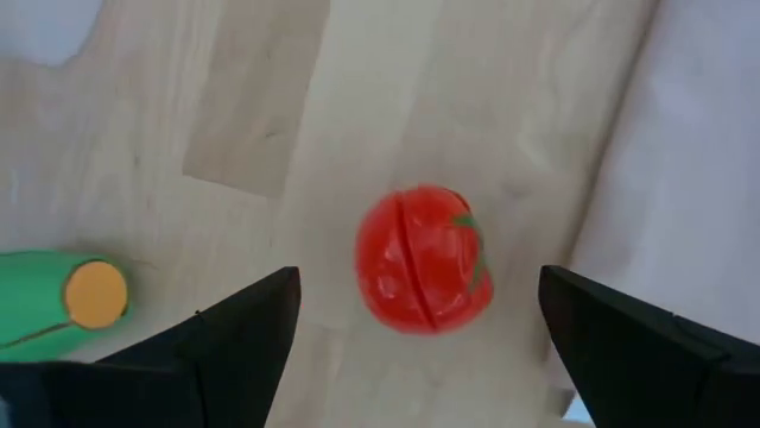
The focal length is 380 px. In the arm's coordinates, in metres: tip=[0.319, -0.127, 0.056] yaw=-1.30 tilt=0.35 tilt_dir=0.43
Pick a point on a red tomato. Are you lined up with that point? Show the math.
Red tomato: pixel (424, 274)
Where the gripper would land: (418, 272)
Gap right in the picture ≈ 0.002 m
Gap up in the picture ≈ -0.001 m
Picture right, in the arm's axes = (cos(yaw), sin(yaw)) = (cos(-1.30), sin(-1.30)) = (0.267, -0.964)
Picture up, in the arm's axes = (-sin(yaw), cos(yaw)) = (0.964, 0.267)
Move = gap right × picture right + gap up × picture up = 0.002 × (0.267, -0.964) + (-0.001) × (0.964, 0.267) = (0.000, -0.002) m
New position = tip + move = (0.319, -0.127) + (0.000, -0.002) = (0.319, -0.129) m
Length of the move = √(0.000² + (-0.002)²) = 0.002 m
Lined up (within 0.02 m)? 0.002 < 0.02, so yes
